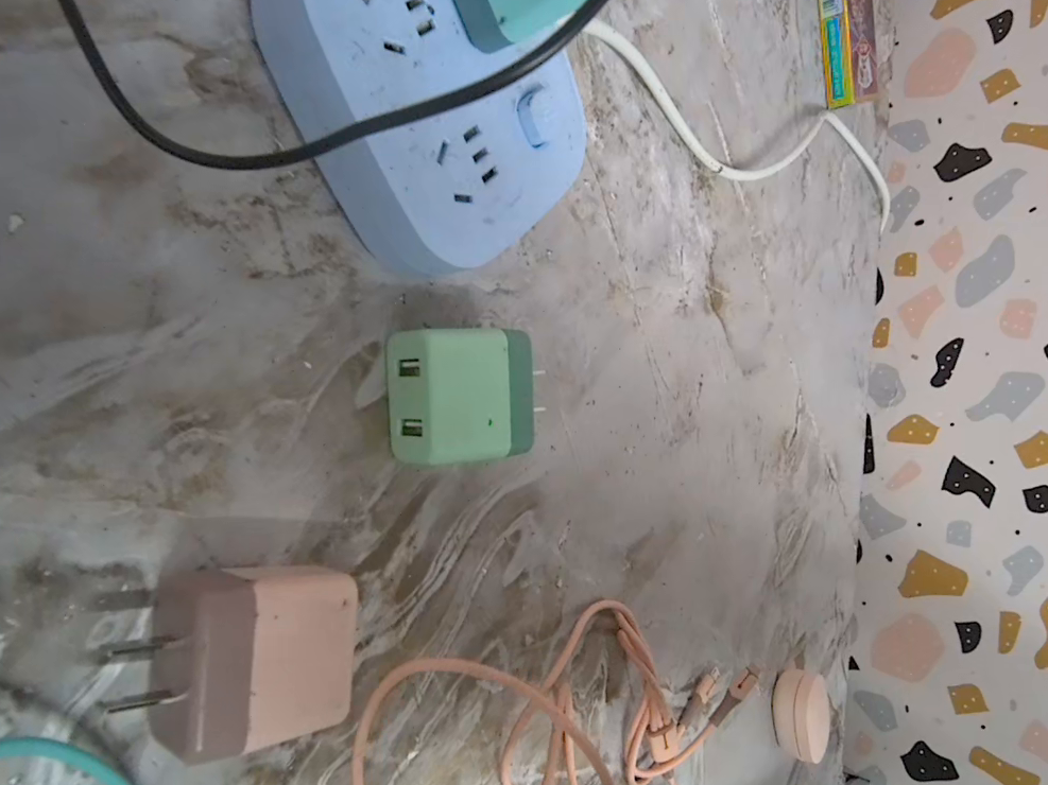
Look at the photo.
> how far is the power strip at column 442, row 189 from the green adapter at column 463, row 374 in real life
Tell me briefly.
roughly 5.3 cm
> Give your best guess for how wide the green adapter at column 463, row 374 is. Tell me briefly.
I'd say 4.8 cm.
